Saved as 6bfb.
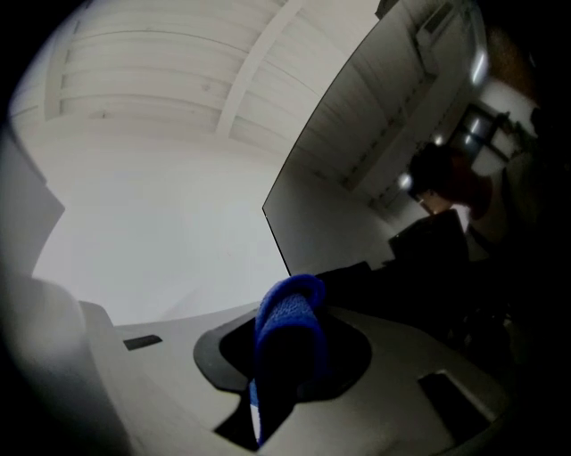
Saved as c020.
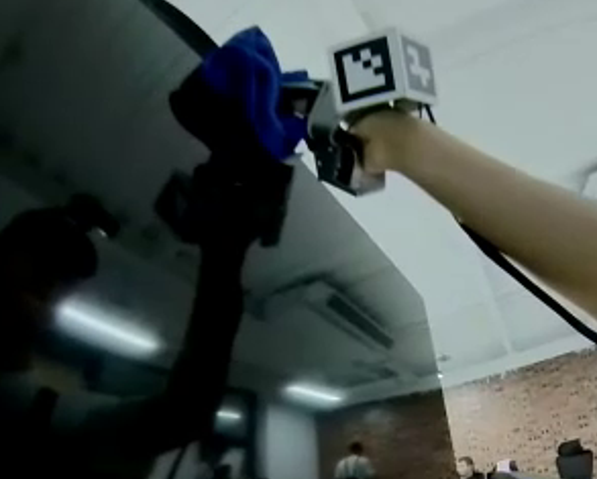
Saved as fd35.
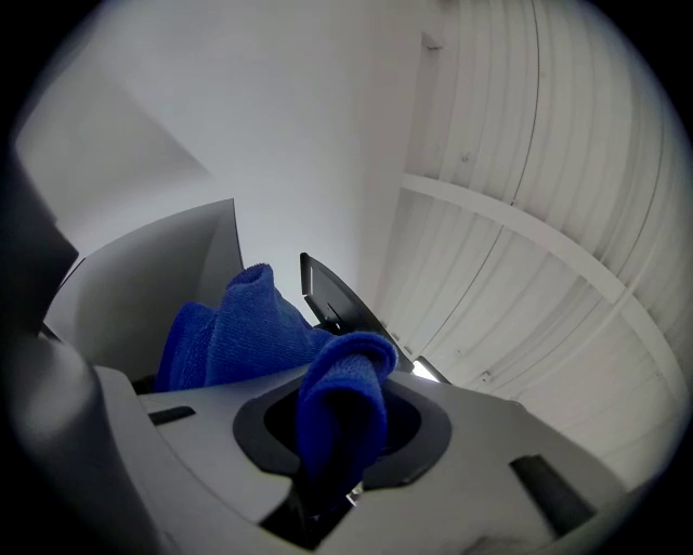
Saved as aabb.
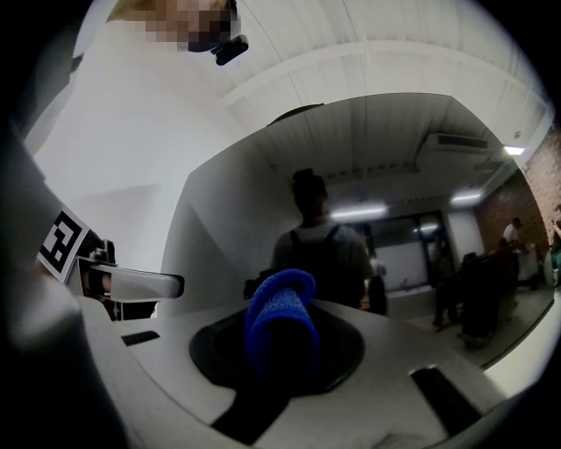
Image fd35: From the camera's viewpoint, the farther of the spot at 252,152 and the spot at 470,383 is the spot at 470,383.
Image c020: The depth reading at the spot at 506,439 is 3146 millimeters.
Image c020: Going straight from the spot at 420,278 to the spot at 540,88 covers 1837 millimeters.
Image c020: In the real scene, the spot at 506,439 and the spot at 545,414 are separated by 708 millimeters, point to point.
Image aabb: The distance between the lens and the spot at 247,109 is 1165 millimeters.
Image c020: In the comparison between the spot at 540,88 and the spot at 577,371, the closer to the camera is the spot at 540,88.
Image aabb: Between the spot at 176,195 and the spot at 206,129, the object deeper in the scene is the spot at 206,129.
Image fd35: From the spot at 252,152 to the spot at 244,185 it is 142 millimeters.
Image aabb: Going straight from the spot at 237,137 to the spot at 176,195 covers 1000 millimeters.
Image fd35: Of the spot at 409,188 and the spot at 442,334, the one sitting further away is the spot at 442,334.
